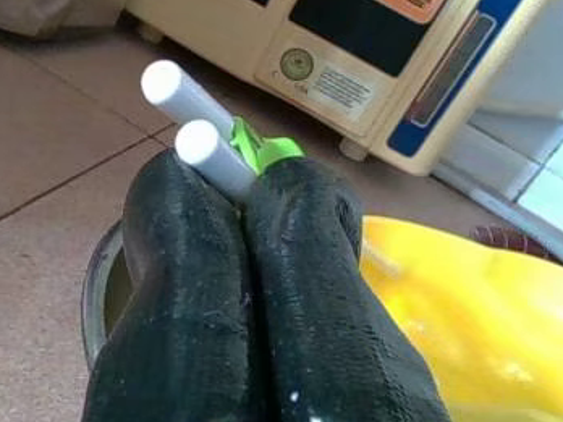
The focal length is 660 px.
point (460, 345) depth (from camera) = 9.5 inches
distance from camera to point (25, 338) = 7.0 inches
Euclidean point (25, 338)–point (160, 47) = 11.0 inches
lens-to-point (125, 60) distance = 14.9 inches
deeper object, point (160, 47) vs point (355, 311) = point (160, 47)
